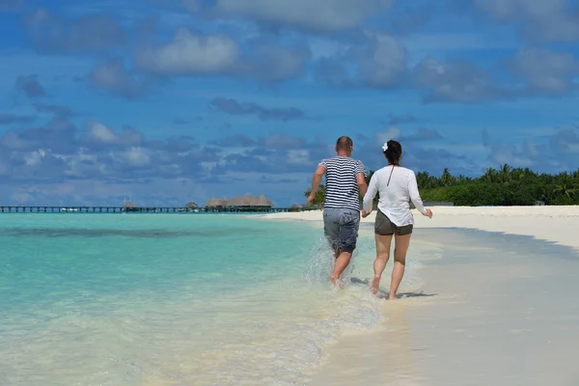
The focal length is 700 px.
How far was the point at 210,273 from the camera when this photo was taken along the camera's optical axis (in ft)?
45.9

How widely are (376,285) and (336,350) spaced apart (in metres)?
3.24

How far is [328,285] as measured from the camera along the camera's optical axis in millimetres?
9789

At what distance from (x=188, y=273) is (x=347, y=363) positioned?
30.4 feet

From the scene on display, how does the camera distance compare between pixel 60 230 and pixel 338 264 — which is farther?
pixel 60 230

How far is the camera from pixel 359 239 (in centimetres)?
2603

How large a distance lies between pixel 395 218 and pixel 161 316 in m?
3.02

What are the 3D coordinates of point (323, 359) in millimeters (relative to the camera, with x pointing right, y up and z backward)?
(265, -1289, -5402)

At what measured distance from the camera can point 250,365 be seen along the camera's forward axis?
5352 millimetres

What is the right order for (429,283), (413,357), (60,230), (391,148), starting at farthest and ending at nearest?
(60,230)
(429,283)
(391,148)
(413,357)

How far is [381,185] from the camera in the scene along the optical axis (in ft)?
27.6

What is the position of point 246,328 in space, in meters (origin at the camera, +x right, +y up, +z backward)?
(-0.44, -1.39, -7.16)

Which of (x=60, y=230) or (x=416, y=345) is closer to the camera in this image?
(x=416, y=345)

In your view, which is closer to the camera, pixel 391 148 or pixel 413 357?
pixel 413 357

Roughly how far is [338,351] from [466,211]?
6606cm

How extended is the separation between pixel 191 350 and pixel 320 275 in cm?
436

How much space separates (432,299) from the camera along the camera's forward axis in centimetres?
848

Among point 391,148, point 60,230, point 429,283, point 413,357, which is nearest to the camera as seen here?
point 413,357

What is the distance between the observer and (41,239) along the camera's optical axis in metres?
33.5

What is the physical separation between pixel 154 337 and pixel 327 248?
123 inches

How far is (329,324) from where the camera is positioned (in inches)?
274

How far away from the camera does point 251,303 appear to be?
917 cm

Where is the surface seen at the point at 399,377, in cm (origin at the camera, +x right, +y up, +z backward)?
(72, -122, -461)
